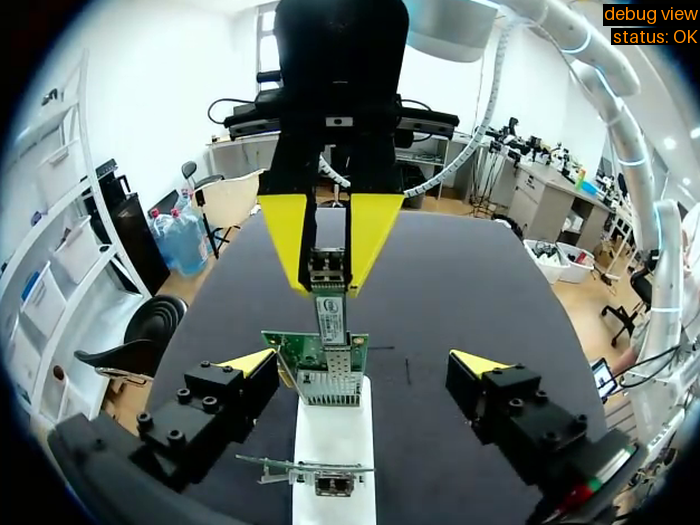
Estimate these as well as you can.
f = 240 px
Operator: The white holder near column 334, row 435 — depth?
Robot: approx. 18.6 cm
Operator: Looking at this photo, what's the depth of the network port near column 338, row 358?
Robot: approx. 14.2 cm
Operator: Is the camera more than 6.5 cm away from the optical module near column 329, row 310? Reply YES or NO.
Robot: YES
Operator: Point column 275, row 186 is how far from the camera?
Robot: approx. 10.1 cm
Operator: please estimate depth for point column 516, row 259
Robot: approx. 42.8 cm
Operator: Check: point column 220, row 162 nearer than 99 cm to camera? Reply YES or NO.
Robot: NO
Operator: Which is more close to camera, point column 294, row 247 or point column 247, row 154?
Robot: point column 294, row 247
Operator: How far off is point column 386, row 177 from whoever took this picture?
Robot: approx. 10.1 cm
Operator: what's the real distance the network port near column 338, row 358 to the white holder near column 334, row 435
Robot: approx. 11.9 cm
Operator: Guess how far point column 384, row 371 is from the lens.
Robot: approx. 26.0 cm
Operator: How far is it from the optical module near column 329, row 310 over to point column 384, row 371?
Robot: approx. 19.3 cm
